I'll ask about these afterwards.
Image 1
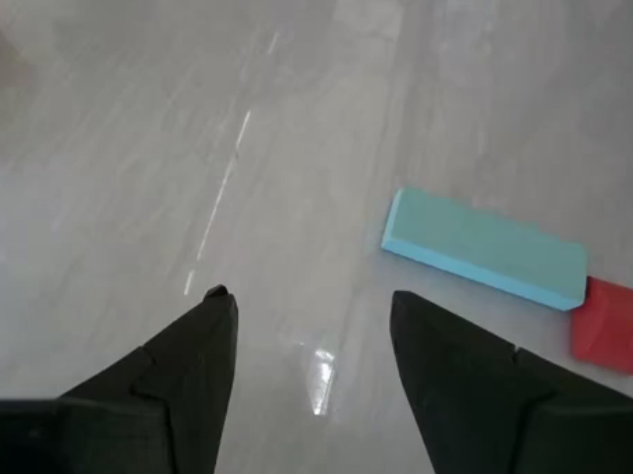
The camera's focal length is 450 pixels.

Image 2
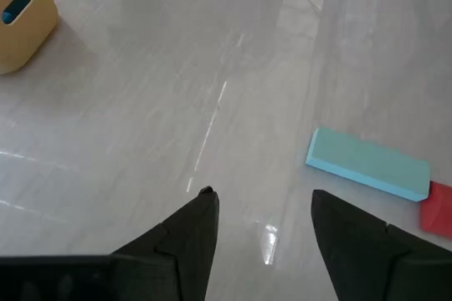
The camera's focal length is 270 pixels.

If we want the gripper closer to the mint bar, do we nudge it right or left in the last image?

Right.

